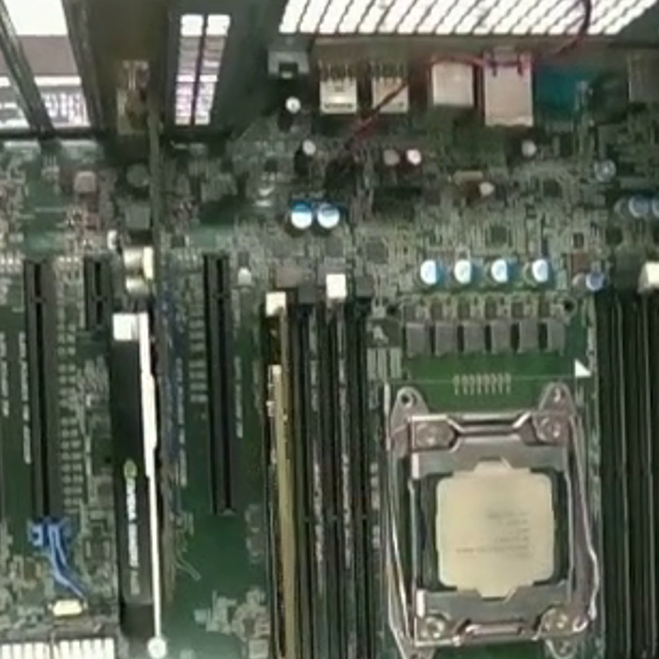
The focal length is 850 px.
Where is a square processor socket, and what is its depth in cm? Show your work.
Position in the image: (488, 550)
Edges: (481, 414), (496, 643)
Span in the image = sqrt((496 - 481)^2 + (643 - 414)^2) = 229 px
Actual span ≈ 8.3 cm
Depth = focal length * actual span / span in the image = 850 * 8.3 / 229 = 30.8 cm
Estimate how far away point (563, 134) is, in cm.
31.1
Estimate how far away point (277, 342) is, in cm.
29.6
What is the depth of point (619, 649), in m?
0.311
